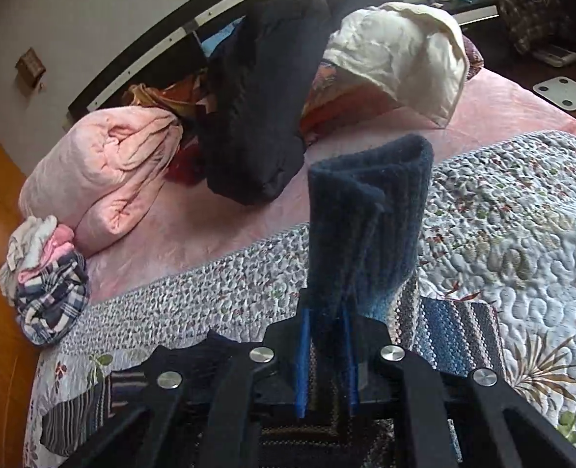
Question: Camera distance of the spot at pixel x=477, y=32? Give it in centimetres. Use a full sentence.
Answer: The distance from the camera to the spot at pixel x=477, y=32 is 104.6cm.

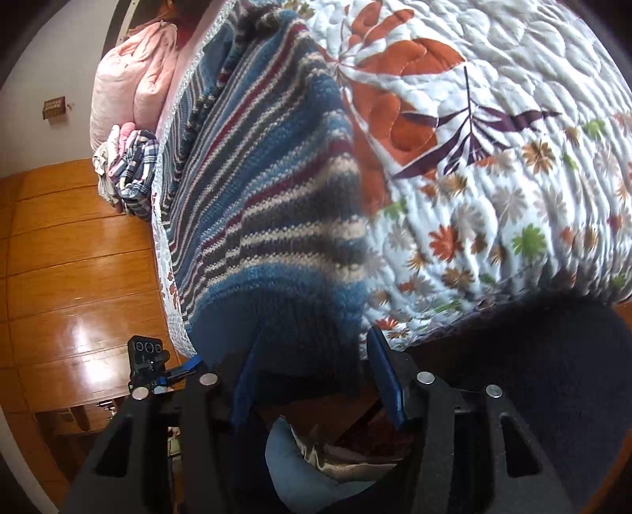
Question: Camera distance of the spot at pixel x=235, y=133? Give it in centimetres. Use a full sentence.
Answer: The distance from the camera to the spot at pixel x=235, y=133 is 19.9cm.

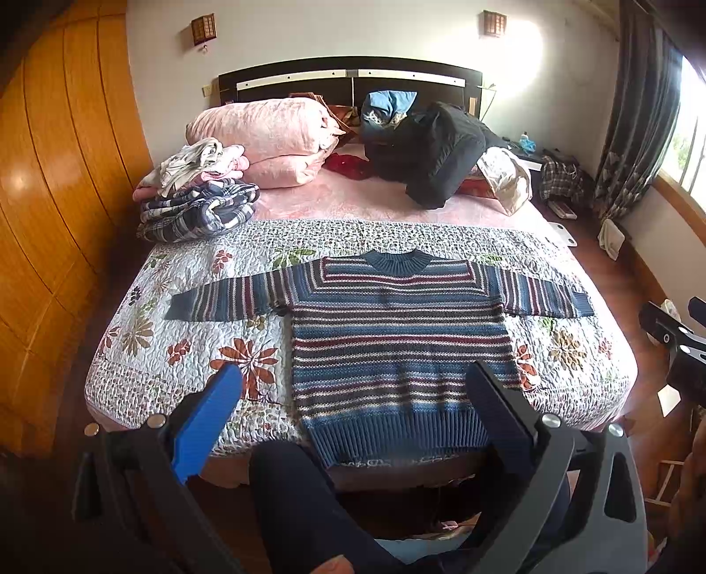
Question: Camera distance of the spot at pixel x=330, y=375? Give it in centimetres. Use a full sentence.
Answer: The distance from the camera to the spot at pixel x=330, y=375 is 51.8cm.

